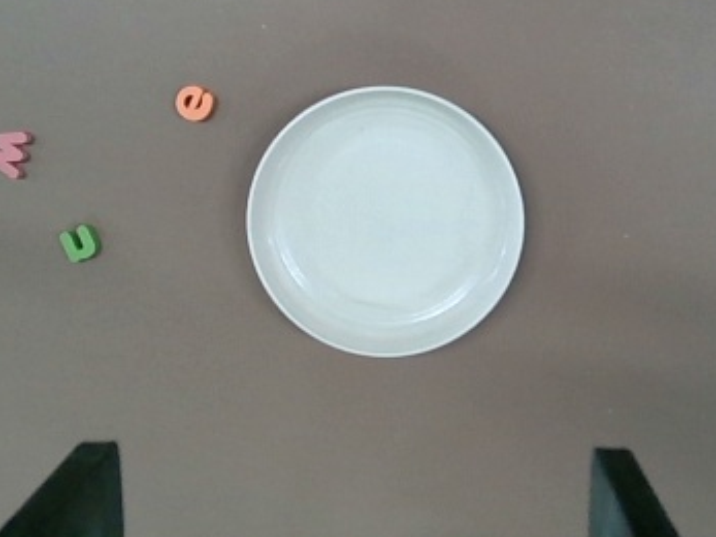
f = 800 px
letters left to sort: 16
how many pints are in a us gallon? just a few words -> eight pints
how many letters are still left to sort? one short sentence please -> there are 16 letters left to sort.
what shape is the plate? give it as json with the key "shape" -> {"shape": "round"}
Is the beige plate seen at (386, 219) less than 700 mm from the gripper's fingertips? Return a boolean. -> true
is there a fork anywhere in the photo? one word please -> no
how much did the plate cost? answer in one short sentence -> i can't tell what the plate cost from a photo.
